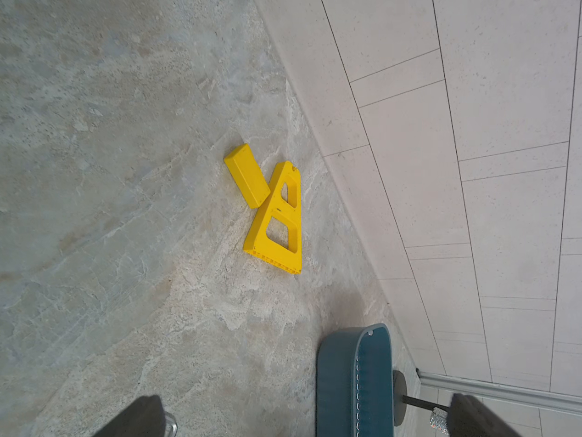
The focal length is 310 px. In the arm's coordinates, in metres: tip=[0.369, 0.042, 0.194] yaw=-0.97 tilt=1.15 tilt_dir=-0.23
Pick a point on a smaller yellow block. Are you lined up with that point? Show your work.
Smaller yellow block: pixel (242, 164)
Where the gripper would land if lowered straight down: (54, 352)
Offset right in the image ≈ 0.134 m
Offset up in the image ≈ 0.155 m
Image right, in the arm's axes = (cos(yaw), sin(yaw)) = (cos(-0.97), sin(-0.97)) = (0.565, -0.825)
Image up, in the arm's axes = (-sin(yaw), cos(yaw)) = (0.825, 0.565)
Move = offset right * image right + offset up * image up = 0.134 * (0.565, -0.825) + 0.155 * (0.825, 0.565) = (0.204, -0.023) m
New position = tip + move = (0.369, 0.042) + (0.204, -0.023) = (0.573, 0.019) m
Distance to move = sqrt(0.204^2 + (-0.023)^2) = 0.205 m
Lined up (within 0.02 m)? 0.205 >= 0.02, so no
